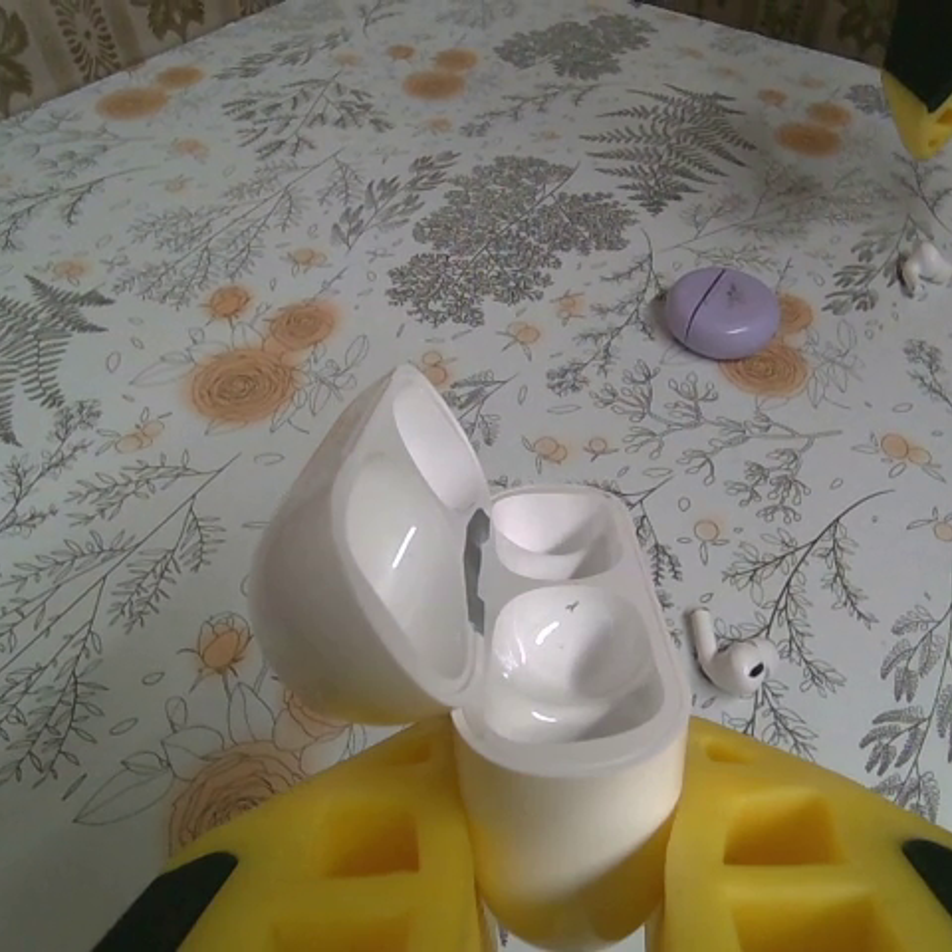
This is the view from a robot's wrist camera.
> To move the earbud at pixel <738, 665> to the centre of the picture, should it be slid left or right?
Left.
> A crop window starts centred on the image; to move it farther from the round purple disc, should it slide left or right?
Left.
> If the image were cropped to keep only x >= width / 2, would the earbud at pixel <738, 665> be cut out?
No.
